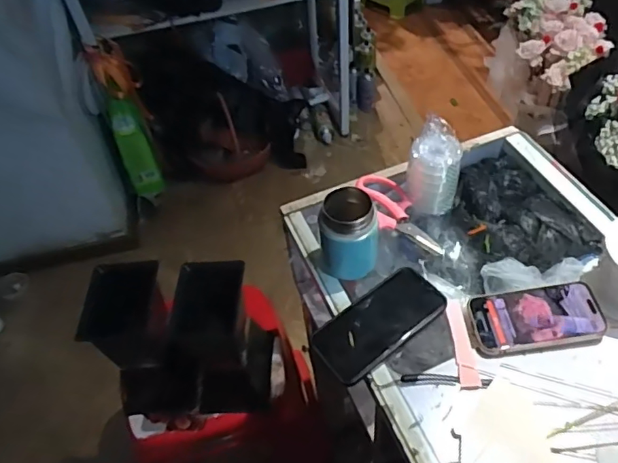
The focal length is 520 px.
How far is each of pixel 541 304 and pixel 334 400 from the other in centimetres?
48.2

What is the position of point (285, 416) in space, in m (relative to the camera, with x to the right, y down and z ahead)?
(-0.039, 0.321, 0.904)

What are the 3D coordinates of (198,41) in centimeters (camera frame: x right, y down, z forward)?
(-35.8, -62.2, 173.1)

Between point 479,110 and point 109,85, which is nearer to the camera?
point 109,85

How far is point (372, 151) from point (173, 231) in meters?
0.75

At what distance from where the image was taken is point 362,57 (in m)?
2.02

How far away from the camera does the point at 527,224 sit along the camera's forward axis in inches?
26.96

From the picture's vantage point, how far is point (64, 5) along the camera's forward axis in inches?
53.78

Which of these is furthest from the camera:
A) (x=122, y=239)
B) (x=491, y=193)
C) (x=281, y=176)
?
(x=281, y=176)

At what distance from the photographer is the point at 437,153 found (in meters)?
0.65

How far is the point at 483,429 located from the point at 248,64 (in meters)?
1.59

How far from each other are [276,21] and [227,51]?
0.28 metres

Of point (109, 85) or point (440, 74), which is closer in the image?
point (109, 85)

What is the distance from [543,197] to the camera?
2.347ft

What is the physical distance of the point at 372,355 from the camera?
57.1cm

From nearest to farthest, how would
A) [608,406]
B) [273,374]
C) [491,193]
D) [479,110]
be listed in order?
[608,406]
[491,193]
[273,374]
[479,110]

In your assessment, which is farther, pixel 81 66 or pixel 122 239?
pixel 122 239

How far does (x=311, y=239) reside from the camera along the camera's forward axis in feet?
2.29

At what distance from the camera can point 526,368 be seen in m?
0.55

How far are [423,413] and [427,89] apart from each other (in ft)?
6.41

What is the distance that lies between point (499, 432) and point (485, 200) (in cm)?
32.7

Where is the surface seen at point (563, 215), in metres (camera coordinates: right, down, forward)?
(0.347, -0.022, 0.681)

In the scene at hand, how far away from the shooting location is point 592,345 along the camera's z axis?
22.28 inches
